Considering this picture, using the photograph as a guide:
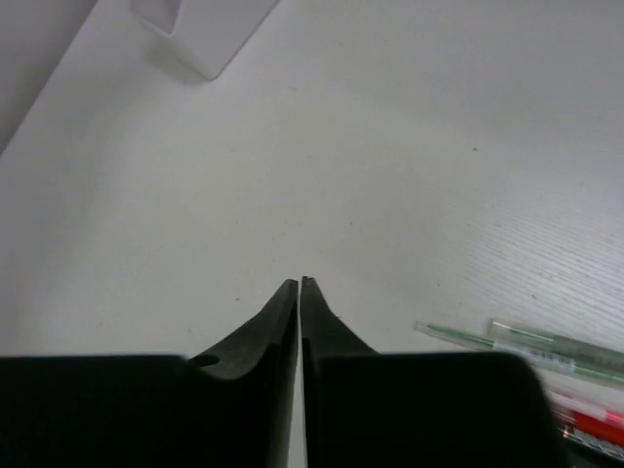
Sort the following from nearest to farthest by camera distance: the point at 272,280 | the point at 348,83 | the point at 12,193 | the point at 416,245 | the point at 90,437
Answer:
the point at 90,437 < the point at 416,245 < the point at 272,280 < the point at 348,83 < the point at 12,193

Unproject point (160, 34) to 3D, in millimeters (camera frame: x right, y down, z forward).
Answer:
(-154, -202, 382)

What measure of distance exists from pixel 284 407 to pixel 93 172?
45.7 centimetres

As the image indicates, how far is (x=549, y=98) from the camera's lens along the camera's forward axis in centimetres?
29.8

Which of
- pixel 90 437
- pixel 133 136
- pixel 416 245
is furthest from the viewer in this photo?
pixel 133 136

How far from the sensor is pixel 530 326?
26.2 centimetres

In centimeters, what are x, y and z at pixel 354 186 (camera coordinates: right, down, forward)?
(3.5, -4.4, 33.7)

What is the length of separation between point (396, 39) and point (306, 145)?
0.132m

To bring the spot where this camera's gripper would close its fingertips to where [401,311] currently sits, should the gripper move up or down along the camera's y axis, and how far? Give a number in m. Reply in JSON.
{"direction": "down", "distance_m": 0.038}

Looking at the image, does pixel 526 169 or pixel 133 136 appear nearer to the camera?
pixel 526 169

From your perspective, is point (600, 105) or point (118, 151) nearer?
point (600, 105)

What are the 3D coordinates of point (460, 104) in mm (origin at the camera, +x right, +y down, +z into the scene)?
(124, -111, 322)

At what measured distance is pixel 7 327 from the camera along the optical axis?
0.447 metres

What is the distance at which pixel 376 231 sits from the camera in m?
0.319

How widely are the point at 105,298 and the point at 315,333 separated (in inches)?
15.23

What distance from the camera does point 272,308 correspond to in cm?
10.8

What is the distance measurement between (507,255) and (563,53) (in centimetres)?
17.2

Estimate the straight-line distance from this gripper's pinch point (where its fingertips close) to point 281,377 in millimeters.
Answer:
47

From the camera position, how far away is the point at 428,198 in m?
0.311

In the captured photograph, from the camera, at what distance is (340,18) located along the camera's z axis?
15.50 inches

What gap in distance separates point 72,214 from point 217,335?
0.858 ft

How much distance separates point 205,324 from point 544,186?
0.303m

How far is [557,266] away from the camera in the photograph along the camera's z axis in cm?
26.6

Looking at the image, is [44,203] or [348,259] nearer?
[348,259]

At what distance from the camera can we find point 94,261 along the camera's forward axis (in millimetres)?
425

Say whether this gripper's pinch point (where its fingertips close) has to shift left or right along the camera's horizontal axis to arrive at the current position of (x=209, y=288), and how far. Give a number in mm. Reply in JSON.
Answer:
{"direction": "left", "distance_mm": 93}

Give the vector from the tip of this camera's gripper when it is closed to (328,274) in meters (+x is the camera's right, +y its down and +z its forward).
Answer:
(0.017, 0.012, 0.175)
